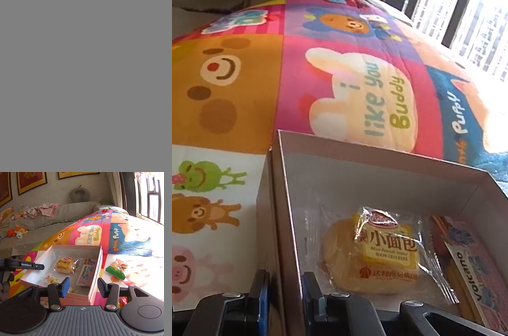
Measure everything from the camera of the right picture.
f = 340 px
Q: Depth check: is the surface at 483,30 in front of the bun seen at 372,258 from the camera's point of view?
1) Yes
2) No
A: 2
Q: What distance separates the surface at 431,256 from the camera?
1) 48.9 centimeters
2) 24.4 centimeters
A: 2
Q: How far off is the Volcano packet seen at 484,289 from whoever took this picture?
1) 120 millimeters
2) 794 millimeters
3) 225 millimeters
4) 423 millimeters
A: 3
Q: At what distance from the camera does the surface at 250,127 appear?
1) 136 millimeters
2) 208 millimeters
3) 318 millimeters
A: 3
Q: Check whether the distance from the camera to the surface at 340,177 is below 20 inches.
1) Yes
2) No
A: 1
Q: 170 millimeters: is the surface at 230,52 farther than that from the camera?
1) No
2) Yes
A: 2
